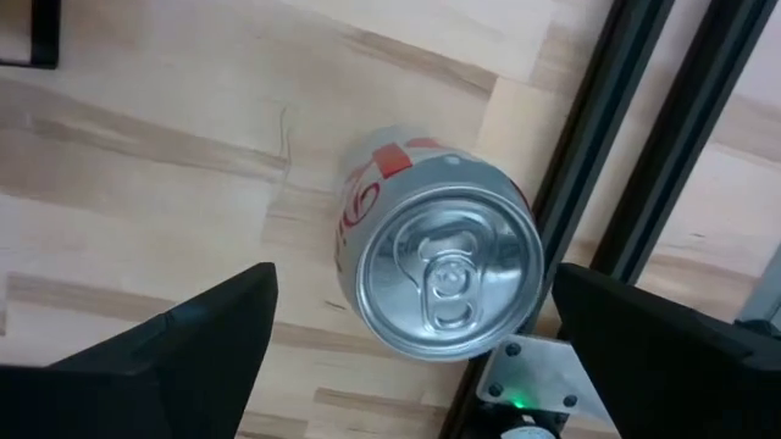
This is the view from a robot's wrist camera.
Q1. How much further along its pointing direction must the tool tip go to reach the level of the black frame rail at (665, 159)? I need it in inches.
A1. Still 5.0 in.

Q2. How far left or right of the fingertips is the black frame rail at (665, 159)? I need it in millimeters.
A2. Just about 148 mm right.

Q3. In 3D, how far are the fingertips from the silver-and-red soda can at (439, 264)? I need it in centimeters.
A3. I'd put it at 0.8 cm.

